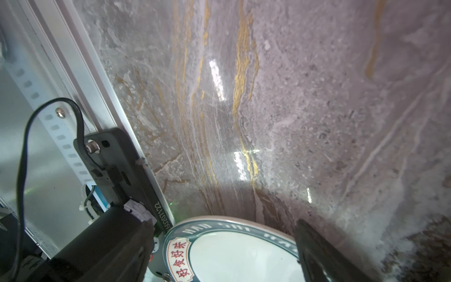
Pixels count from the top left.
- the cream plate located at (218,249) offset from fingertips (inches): left by 0.1 / down by 2.4 / forward by 1.0
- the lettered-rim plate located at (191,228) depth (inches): 5.4
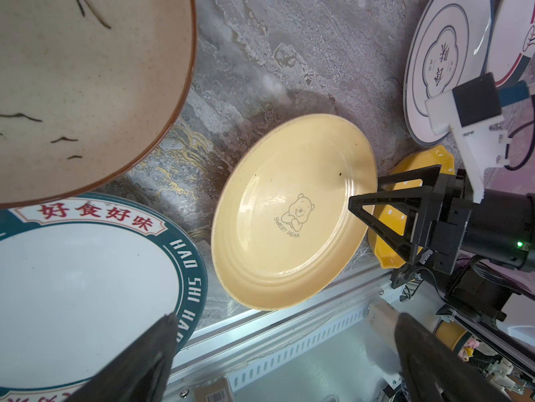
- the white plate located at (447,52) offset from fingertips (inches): right by 8.3 / up by 4.5 / forward by 10.7
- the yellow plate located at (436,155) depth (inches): 13.2
